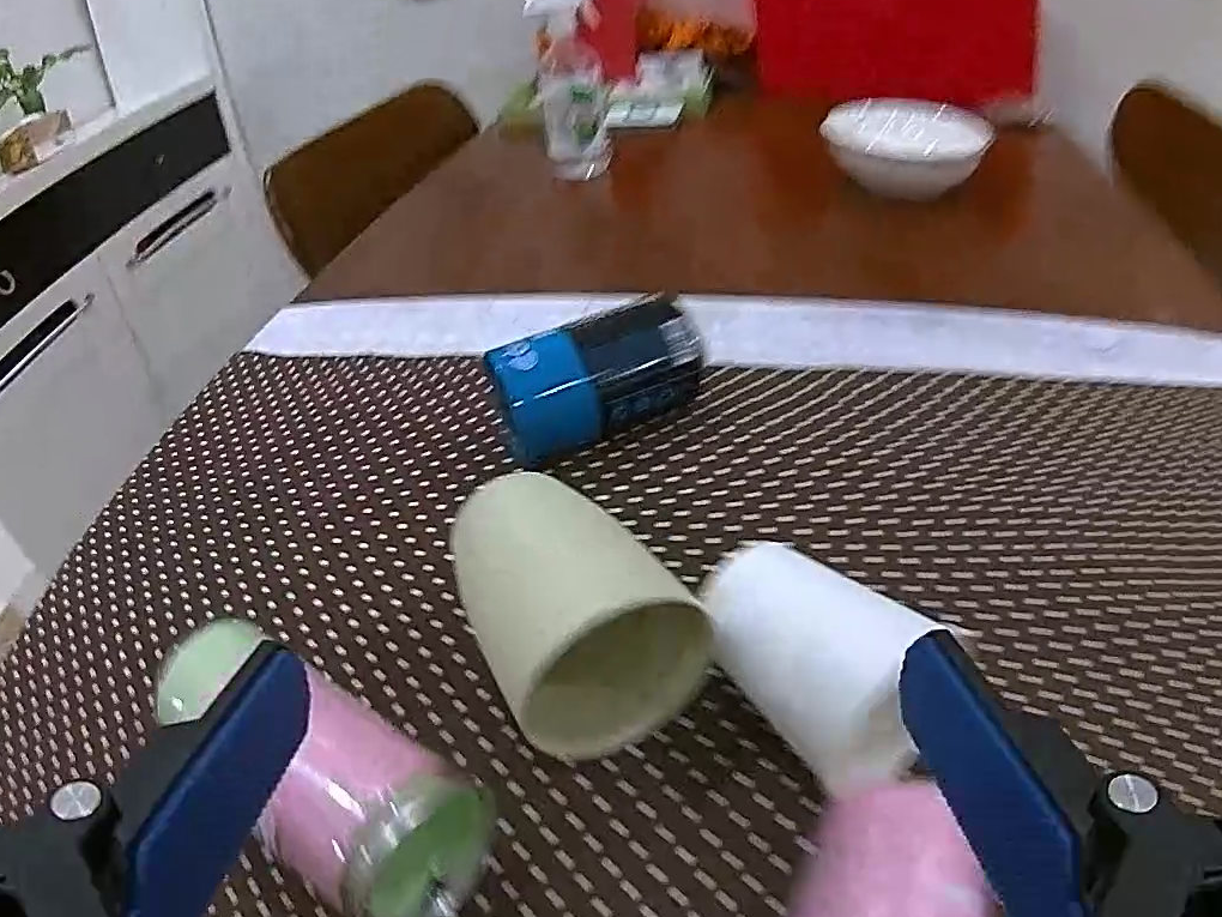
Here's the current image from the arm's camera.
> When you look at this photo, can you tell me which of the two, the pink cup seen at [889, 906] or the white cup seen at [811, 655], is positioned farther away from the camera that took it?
the white cup
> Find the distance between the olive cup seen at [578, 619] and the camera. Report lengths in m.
0.238 meters
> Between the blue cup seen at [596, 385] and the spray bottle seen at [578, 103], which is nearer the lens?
the blue cup
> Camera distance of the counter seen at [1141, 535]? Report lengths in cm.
31.3 centimeters
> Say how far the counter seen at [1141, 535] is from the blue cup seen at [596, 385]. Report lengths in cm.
30.9 centimeters
